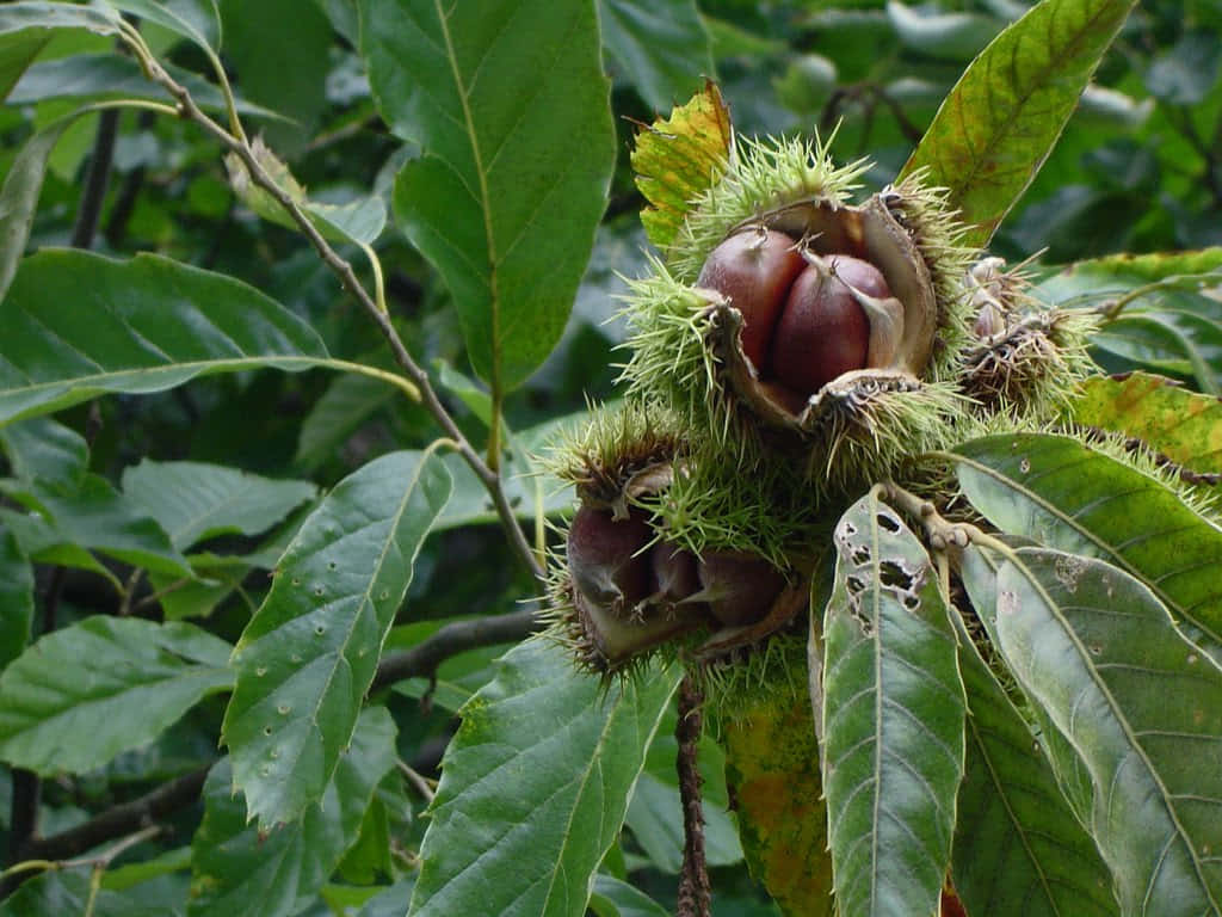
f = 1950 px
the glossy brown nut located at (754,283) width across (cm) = 2.3
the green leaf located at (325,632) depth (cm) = 36.5
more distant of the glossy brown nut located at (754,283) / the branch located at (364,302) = branch
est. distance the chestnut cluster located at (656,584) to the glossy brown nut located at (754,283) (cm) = 5.3
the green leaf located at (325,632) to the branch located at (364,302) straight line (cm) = 7.0
